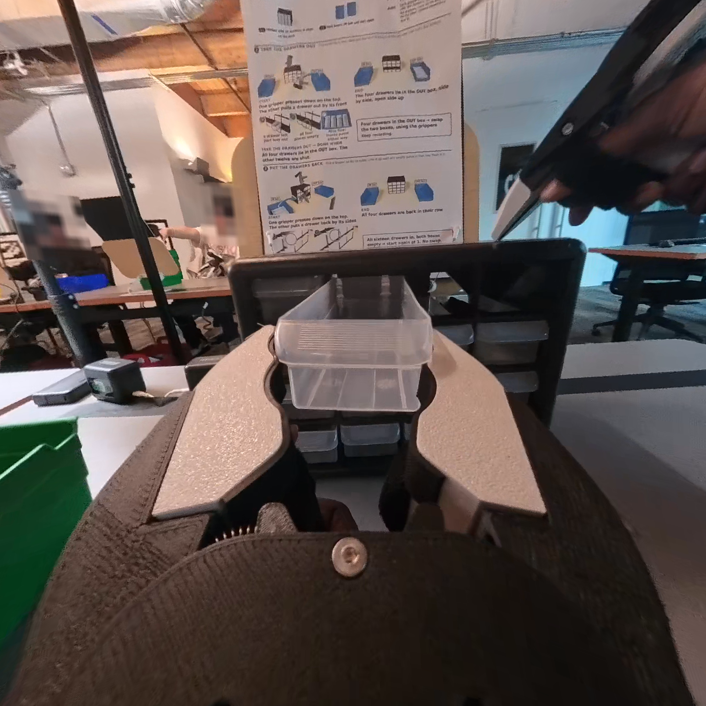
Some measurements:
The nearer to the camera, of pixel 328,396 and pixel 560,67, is pixel 328,396.
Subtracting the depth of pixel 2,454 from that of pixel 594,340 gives 228 cm.
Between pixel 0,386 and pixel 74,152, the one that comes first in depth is pixel 0,386.
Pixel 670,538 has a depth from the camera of 22 cm.
